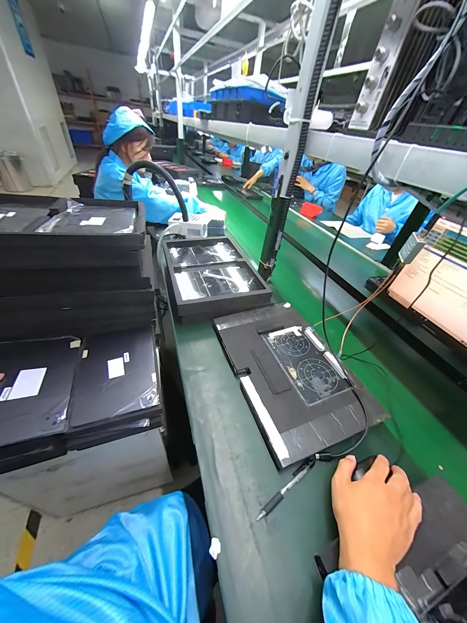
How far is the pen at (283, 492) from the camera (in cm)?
37.6
